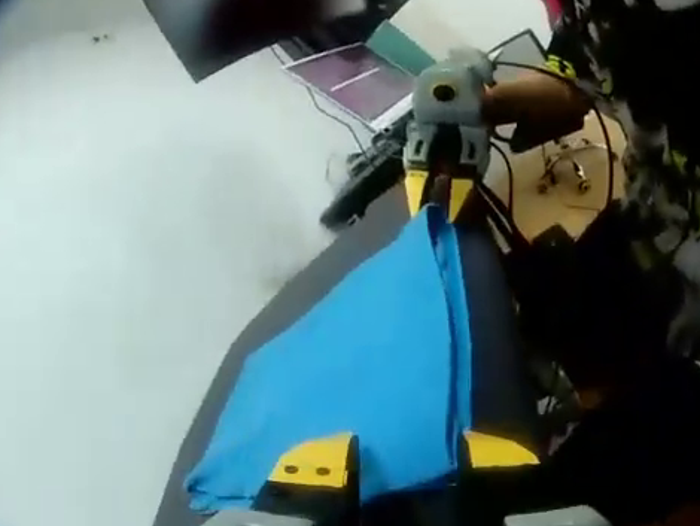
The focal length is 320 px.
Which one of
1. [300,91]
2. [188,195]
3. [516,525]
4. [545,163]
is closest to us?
[516,525]

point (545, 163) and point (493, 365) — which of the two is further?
point (545, 163)

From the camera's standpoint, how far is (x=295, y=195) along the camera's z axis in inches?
54.57

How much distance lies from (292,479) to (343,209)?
1.365 m

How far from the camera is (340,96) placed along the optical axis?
21.99 inches

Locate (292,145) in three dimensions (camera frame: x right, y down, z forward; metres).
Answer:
(-0.321, -0.627, 1.590)

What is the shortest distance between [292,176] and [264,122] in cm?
38.0

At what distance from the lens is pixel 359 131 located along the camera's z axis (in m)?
2.260

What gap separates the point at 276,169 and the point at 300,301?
102.5 centimetres

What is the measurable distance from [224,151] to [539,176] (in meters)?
1.662

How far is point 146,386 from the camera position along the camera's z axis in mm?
561

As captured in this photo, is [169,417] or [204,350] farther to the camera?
[204,350]

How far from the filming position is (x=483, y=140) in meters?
0.283

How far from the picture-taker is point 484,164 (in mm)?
281

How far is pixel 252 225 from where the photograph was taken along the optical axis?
43.45 inches

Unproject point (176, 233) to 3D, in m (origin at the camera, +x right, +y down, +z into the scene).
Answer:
(-0.525, -0.099, 0.843)

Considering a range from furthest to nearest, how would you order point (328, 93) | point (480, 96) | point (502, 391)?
point (328, 93) > point (480, 96) > point (502, 391)

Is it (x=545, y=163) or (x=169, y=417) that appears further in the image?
(x=545, y=163)

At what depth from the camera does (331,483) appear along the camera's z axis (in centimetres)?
7.6

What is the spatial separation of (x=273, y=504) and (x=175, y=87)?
5.234 feet

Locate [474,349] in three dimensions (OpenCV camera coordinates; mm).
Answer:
(62, 43, 146)

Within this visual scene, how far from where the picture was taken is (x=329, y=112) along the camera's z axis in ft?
7.190

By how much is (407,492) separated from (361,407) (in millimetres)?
62
